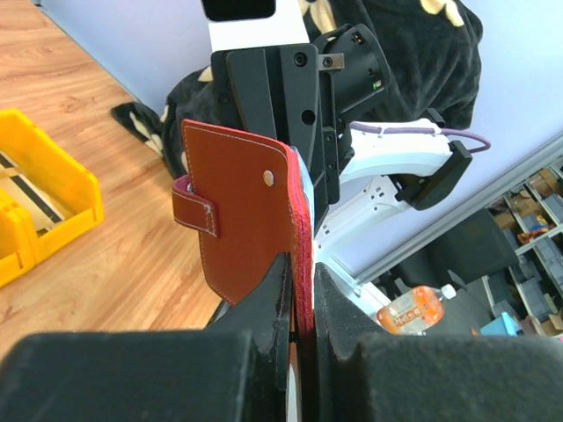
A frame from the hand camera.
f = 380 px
Looking at this photo, is the spot at (x=106, y=19) or the red card holder at pixel (x=244, y=220) farther from where the picture was taken? It would be the spot at (x=106, y=19).
Could you check if the spot at (x=8, y=226) is closer to the camera than 20 centimeters? True or false? False
In this photo, does the spot at (x=324, y=129) lie less than 20 centimeters from the point the shot was taken from? True or false? False
Of the spot at (x=213, y=146) and the spot at (x=504, y=71), which has the smaller depth? The spot at (x=213, y=146) is closest.
